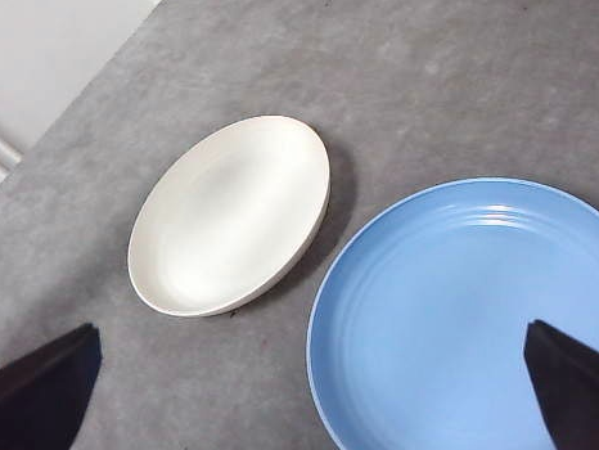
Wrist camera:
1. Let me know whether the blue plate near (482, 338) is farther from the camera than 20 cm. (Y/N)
Y
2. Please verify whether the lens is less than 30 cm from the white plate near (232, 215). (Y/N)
N
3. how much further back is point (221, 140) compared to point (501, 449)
24.2 cm
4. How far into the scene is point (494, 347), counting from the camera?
33.6 cm
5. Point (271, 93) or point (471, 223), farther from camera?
Point (271, 93)
